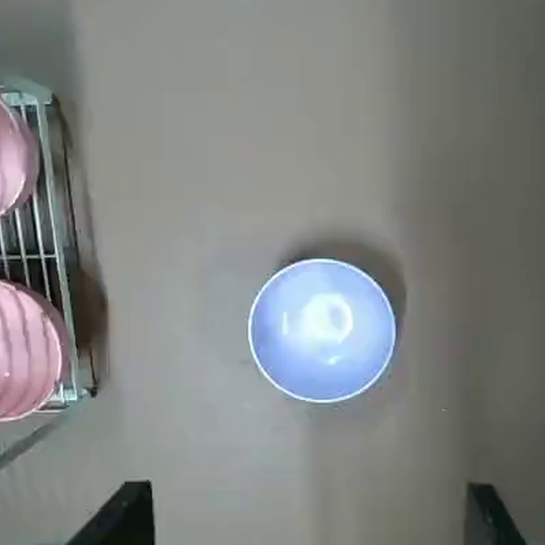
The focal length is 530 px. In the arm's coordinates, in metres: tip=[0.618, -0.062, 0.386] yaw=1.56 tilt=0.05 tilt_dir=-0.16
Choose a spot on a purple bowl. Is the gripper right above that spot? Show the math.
Purple bowl: at (321, 332)
Spot straight below the gripper: (341, 305)
Gap right in the image ≈ -0.021 m
Gap up in the image ≈ -0.027 m
Image right, in the arm's axes = (cos(yaw), sin(yaw)) = (cos(1.56), sin(1.56)) = (0.011, 1.000)
Image up, in the arm's axes = (-sin(yaw), cos(yaw)) = (-1.000, 0.011)
Move = gap right × image right + gap up × image up = -0.021 × (0.011, 1.000) + (-0.027) × (-1.000, 0.011) = (0.027, -0.021) m
Goal = tip + move = (0.618, -0.062) + (0.027, -0.021) = (0.645, -0.083) m
Length of the move = √(0.027² + (-0.021)²) = 0.034 m
Lined up (within 0.02 m)? 0.034 ≥ 0.02, so no
